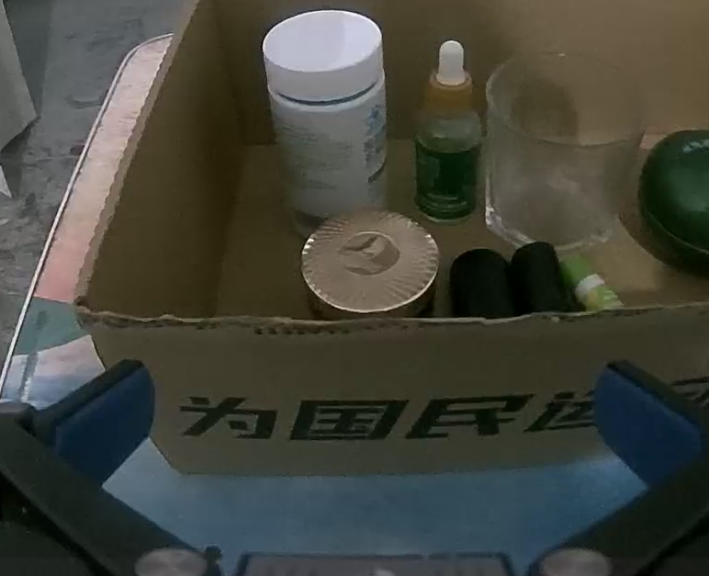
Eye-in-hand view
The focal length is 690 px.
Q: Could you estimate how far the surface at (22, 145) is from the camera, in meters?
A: 1.221 meters.
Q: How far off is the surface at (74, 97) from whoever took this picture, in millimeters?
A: 1316 millimeters.
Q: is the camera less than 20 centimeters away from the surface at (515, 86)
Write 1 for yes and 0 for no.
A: 0
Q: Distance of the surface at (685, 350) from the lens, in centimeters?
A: 19.2 centimeters.
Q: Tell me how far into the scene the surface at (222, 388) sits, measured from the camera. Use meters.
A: 0.209 meters.
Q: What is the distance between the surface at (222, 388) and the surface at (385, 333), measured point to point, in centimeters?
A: 5.8 centimeters.
